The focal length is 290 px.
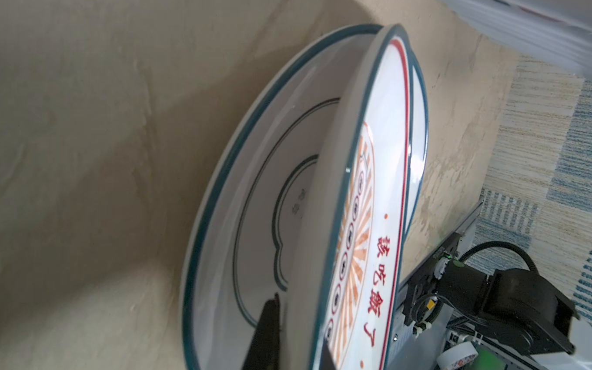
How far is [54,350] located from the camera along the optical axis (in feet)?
0.319

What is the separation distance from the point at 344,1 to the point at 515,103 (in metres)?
0.643

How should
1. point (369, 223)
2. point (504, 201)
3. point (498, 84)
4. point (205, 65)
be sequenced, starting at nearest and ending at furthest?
point (205, 65)
point (369, 223)
point (498, 84)
point (504, 201)

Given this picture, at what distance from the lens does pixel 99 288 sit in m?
0.101

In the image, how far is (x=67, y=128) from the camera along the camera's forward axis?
78mm

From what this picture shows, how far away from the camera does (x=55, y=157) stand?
7.9 centimetres

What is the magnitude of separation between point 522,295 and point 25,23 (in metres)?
0.477

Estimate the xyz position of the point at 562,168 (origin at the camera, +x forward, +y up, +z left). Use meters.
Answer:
(0.582, 0.033, -0.522)

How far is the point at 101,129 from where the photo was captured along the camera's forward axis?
0.084 metres

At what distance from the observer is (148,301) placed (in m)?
0.116

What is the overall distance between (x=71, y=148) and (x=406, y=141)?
188 millimetres

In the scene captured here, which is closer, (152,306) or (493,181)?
(152,306)

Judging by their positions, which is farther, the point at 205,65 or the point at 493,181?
the point at 493,181

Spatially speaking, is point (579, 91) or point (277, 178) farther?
point (579, 91)

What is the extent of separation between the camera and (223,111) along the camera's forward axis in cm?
11.2

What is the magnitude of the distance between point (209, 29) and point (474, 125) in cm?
43.8

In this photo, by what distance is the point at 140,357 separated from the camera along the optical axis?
12.2cm

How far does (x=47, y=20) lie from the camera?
0.067 metres

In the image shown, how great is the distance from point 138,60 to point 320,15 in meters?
0.086

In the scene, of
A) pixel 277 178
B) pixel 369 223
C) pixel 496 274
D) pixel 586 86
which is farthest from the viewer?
pixel 586 86

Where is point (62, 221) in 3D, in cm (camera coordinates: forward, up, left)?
(8.6, -1.0, 6.8)

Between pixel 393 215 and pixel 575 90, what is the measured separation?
583mm

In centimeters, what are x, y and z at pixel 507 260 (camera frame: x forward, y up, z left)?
(68.4, -15.3, -47.3)
